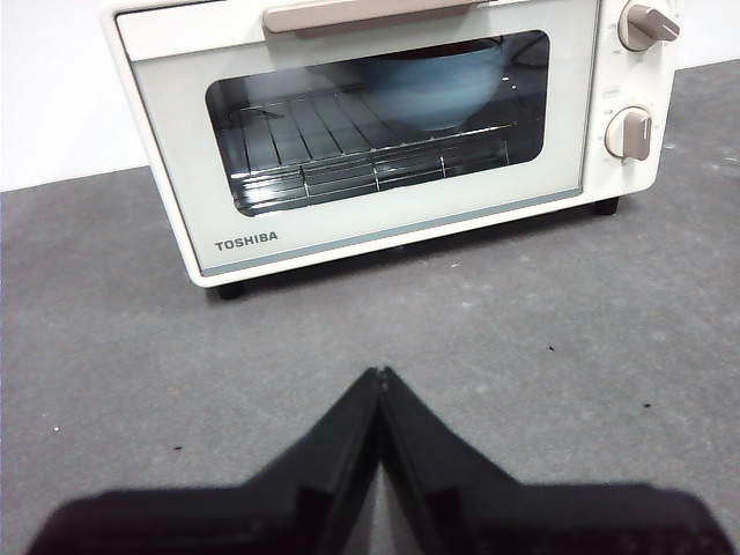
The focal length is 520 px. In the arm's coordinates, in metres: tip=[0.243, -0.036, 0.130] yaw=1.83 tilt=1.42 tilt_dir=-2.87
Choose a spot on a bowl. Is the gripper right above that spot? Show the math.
Bowl: pixel (431, 82)
Where the gripper would land: below the image
Gap right in the image: about 0.037 m
Gap up in the image: about 0.268 m
Image right, in the arm's axes = (cos(yaw), sin(yaw)) = (cos(1.83), sin(1.83)) = (-0.256, 0.967)
Image up, in the arm's axes = (-sin(yaw), cos(yaw)) = (-0.967, -0.256)
Move = gap right * image right + gap up * image up = 0.037 * (-0.256, 0.967) + 0.268 * (-0.967, -0.256) = (-0.269, -0.033) m
Target = tip + move = (0.243, -0.036) + (-0.269, -0.033) = (-0.026, -0.069) m
Distance to move = sqrt((-0.269)^2 + (-0.033)^2) = 0.271 m
Lined up (within 0.02 m)? 0.271 >= 0.02, so no
